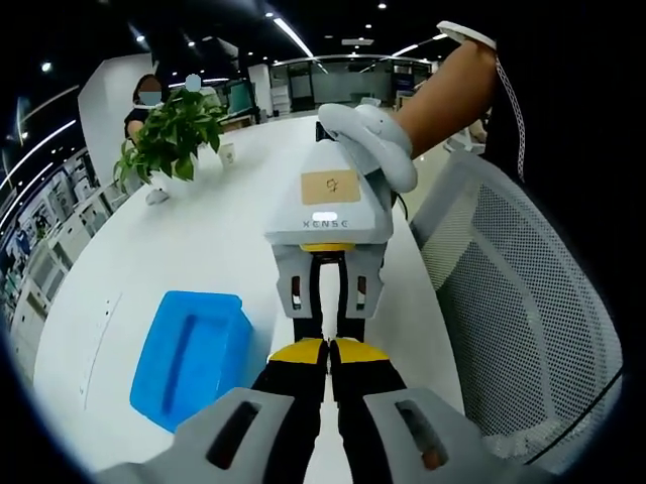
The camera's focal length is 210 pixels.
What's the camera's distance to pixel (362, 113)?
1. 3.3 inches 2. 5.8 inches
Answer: 1
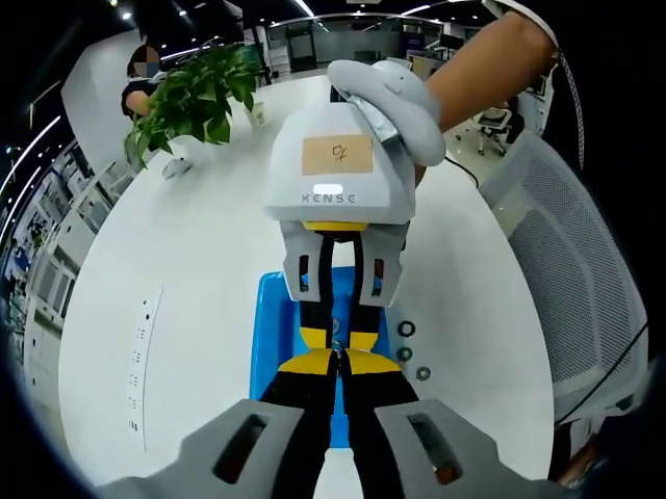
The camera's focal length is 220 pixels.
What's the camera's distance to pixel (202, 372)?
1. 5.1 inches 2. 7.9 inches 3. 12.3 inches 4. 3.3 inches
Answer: 2
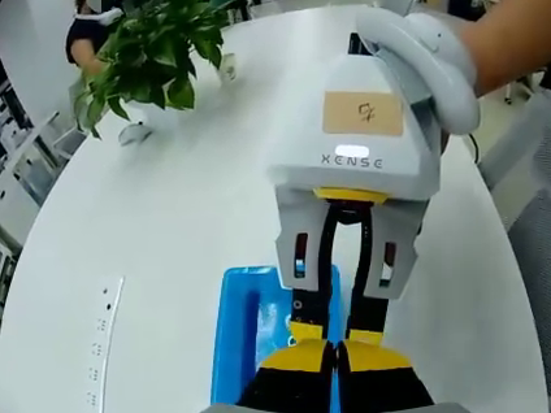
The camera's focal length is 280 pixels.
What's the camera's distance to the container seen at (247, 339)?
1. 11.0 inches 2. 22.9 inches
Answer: 1
